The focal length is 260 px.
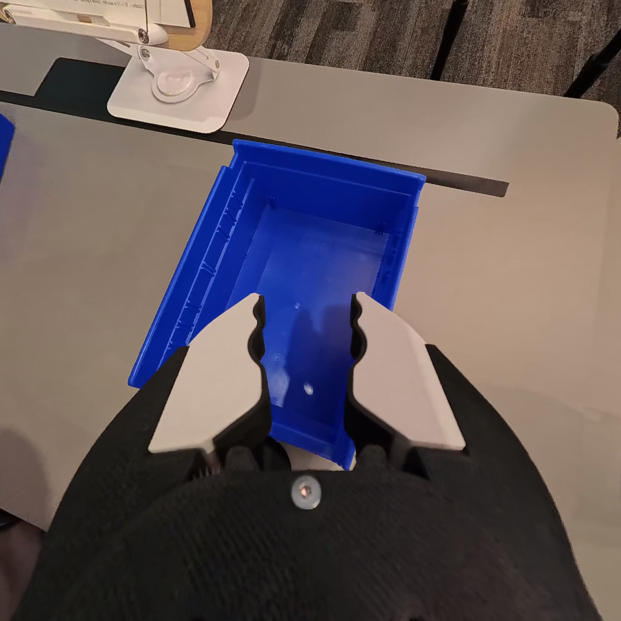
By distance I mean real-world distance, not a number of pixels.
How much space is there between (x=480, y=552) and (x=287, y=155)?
324 mm

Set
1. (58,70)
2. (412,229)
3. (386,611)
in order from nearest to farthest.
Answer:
(386,611)
(412,229)
(58,70)

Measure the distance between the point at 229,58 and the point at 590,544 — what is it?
2.679ft

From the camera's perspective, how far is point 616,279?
12.39 inches

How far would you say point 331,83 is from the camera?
42.1 cm

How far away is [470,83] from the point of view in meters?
1.225

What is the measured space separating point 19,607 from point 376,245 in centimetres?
36.4

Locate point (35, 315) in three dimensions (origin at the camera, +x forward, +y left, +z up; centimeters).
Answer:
(38.5, 40.6, -0.8)

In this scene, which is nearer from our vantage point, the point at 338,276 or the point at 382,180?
the point at 382,180

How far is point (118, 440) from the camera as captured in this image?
2.50 inches

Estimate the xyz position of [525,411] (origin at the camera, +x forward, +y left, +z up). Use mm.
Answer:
(295, -244, -114)

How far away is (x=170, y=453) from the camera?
6.1cm

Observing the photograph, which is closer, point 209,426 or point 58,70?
point 209,426

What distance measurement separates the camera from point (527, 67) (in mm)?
1210

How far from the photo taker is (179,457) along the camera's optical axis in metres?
0.060

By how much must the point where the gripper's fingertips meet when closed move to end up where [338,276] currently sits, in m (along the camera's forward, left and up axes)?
(0.203, -0.039, 0.039)

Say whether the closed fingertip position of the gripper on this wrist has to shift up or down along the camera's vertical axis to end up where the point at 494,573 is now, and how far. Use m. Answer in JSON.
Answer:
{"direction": "down", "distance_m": 0.047}

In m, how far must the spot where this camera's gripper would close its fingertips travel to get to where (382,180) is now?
0.201

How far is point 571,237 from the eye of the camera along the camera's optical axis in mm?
331

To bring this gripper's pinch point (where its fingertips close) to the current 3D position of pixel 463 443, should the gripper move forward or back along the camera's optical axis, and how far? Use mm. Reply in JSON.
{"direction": "back", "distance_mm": 83}

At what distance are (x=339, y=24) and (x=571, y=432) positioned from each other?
2012mm

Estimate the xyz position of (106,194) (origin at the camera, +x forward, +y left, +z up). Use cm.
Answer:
(41.9, 32.8, 18.6)

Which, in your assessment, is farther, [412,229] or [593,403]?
[593,403]

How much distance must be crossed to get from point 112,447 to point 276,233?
340 millimetres

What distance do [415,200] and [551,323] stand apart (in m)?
0.228

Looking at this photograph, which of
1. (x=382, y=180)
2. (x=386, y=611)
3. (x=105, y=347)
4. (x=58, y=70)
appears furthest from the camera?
(x=58, y=70)

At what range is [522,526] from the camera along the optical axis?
1.93 inches
